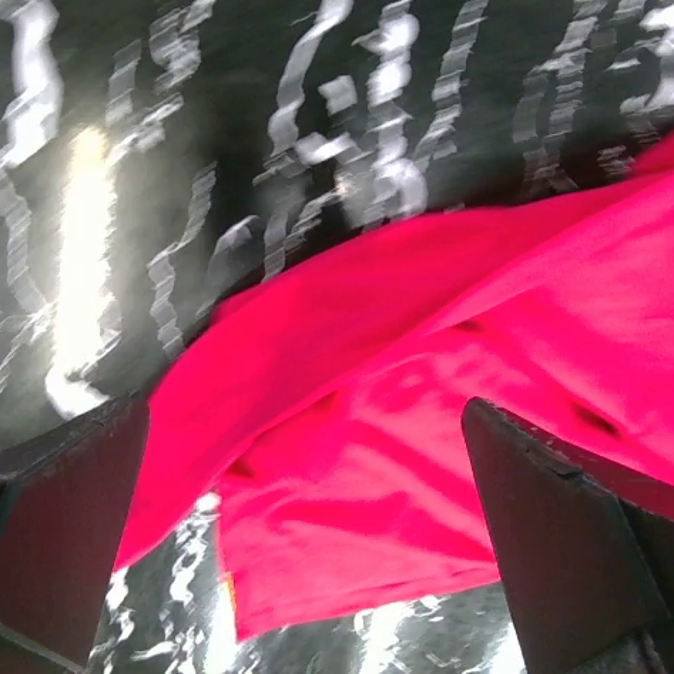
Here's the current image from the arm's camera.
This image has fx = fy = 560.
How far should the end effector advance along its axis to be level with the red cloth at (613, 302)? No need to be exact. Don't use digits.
Ten centimetres
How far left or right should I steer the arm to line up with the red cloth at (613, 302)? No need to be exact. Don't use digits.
Right: fourteen centimetres
